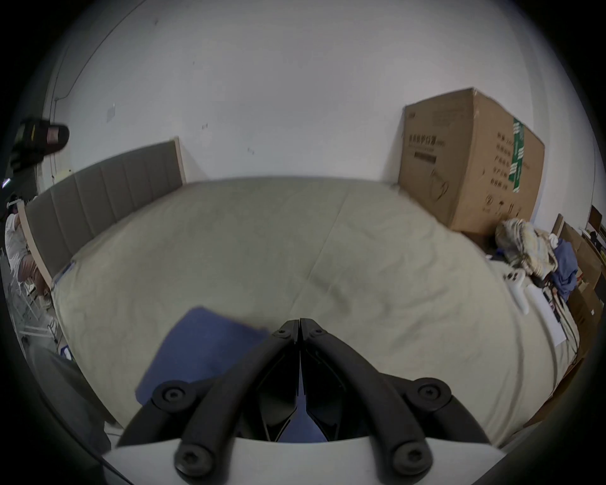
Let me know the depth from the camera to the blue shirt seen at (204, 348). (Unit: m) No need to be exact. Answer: 0.19 m.
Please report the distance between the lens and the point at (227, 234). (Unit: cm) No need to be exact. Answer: 45 cm.
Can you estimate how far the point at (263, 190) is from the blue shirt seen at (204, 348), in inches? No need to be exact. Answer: 28 in.
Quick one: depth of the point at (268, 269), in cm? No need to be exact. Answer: 34 cm.
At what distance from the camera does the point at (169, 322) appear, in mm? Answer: 218 mm.
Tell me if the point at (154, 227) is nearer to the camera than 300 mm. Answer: No.
